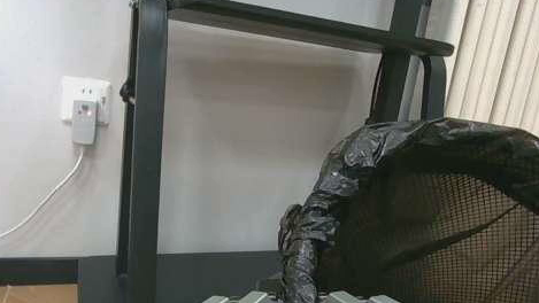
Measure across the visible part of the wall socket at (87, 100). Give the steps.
Physical span: about 8.8 cm
Opposite edges: (62, 98), (110, 102)
Span in pixels = sqrt((110 - 62)^2 + (102 - 98)^2) = 48 px
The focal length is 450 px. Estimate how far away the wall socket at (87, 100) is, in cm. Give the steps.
Depth = focal length * physical span / span in pixels = 450 * 8.8 / 48 = 82.5 cm
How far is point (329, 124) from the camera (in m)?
1.070
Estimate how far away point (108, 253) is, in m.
0.986
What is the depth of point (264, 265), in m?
1.001
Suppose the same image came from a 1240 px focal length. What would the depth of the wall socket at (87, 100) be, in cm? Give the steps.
Depth = focal length * physical span / span in pixels = 1240 * 8.8 / 48 = 227.3 cm
